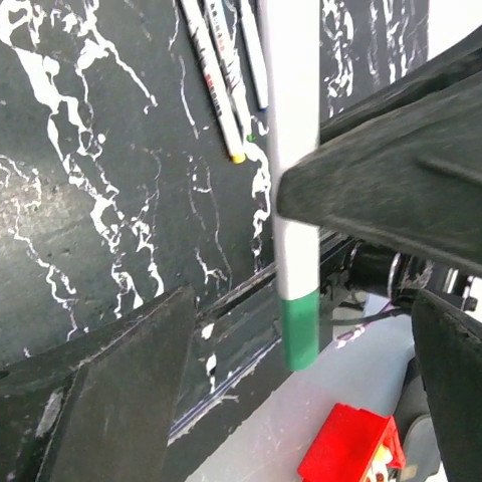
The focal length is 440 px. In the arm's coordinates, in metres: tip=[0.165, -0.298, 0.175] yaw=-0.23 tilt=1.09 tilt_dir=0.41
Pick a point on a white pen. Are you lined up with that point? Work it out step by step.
White pen: pixel (212, 70)
Spot straight below the gripper: (53, 229)
Gap right in the picture ≈ 0.116 m
Gap up in the picture ≈ 0.087 m
Picture right, in the arm's axes = (cos(yaw), sin(yaw)) = (cos(-0.23), sin(-0.23)) = (0.974, -0.228)
Picture up, in the arm's axes = (-sin(yaw), cos(yaw)) = (0.228, 0.974)
Move = gap right · picture right + gap up · picture up = 0.116 · (0.974, -0.228) + 0.087 · (0.228, 0.974) = (0.133, 0.058) m
Target = tip + move = (0.165, -0.298) + (0.133, 0.058) = (0.298, -0.240) m
Distance to move = √(0.133² + 0.058²) = 0.145 m
Lined up (within 0.02 m)? 0.145 ≥ 0.02, so no
